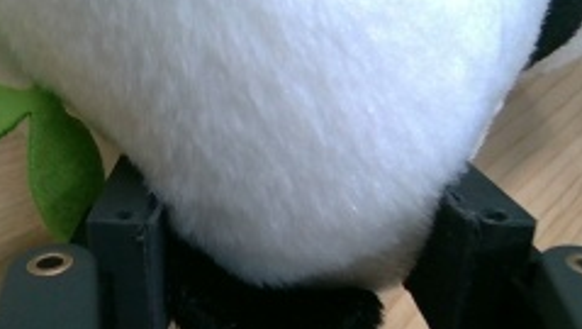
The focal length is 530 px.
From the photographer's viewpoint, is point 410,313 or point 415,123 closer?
point 415,123

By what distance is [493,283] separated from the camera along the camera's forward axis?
78mm

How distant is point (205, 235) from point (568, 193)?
0.187 m

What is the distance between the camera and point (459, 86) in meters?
0.092

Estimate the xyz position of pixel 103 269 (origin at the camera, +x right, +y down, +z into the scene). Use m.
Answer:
(-0.027, 0.015, 0.073)

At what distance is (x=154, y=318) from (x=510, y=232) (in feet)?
0.169

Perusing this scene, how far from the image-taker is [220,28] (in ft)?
0.262

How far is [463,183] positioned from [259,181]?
3.2 cm

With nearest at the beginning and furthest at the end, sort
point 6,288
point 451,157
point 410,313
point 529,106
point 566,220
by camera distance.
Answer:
point 6,288 < point 451,157 < point 410,313 < point 566,220 < point 529,106

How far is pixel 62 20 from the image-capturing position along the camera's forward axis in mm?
85

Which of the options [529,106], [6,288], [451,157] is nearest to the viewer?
[6,288]

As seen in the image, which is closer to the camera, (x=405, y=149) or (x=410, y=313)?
(x=405, y=149)

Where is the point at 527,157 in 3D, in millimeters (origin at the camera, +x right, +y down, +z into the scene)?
(95, -3, 226)

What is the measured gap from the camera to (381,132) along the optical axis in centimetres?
8.8

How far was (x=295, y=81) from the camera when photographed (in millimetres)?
83

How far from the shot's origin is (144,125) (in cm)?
7.7

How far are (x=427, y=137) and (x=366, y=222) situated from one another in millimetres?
17

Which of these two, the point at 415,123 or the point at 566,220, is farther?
the point at 566,220

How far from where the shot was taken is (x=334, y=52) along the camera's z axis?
8.2cm

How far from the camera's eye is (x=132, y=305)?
0.074 metres

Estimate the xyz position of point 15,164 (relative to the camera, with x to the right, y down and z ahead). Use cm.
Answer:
(-7.2, 0.0, 13.0)

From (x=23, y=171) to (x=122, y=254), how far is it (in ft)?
0.246

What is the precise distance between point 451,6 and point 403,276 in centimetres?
4.5
